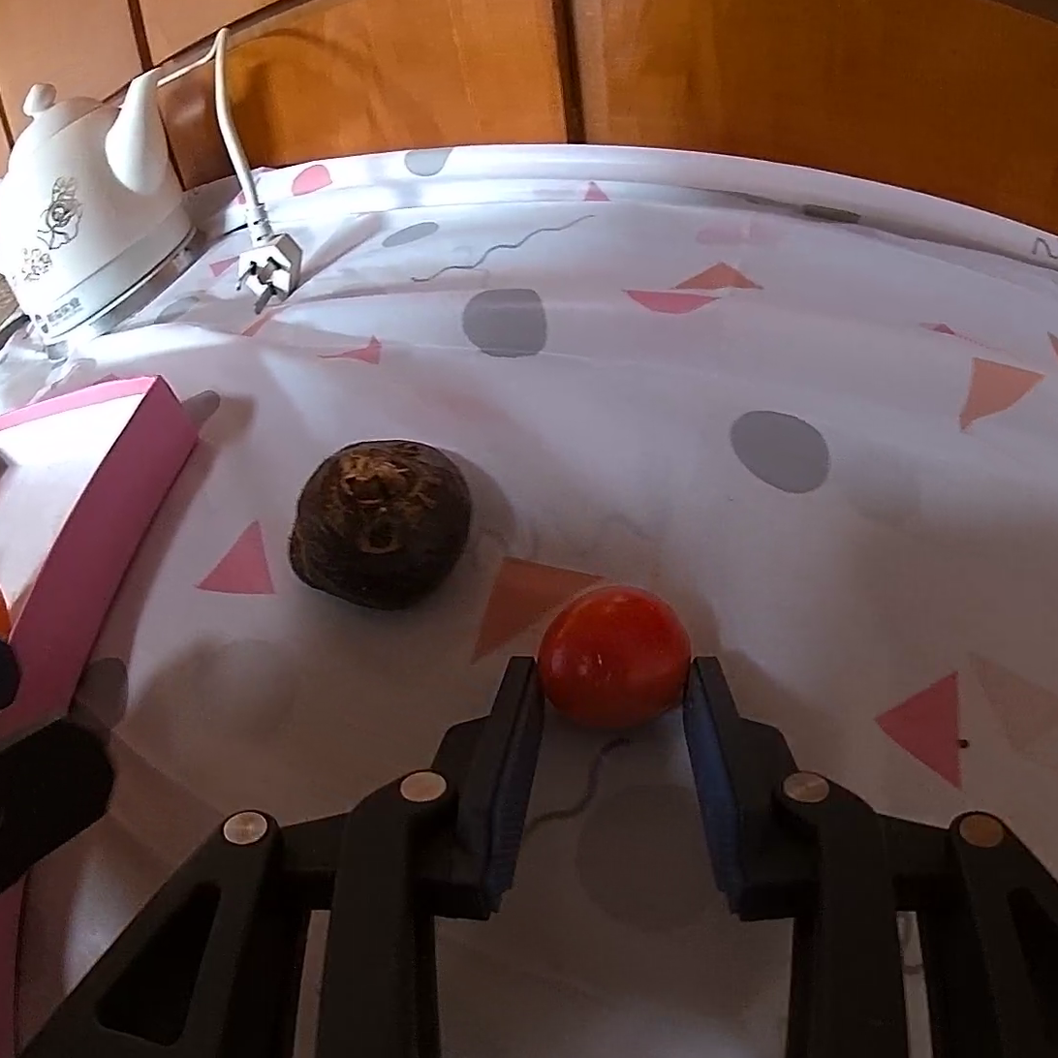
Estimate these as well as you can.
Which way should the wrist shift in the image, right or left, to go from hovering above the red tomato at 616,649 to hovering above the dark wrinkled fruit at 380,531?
left
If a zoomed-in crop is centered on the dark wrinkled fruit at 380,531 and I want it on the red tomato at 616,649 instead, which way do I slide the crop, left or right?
right
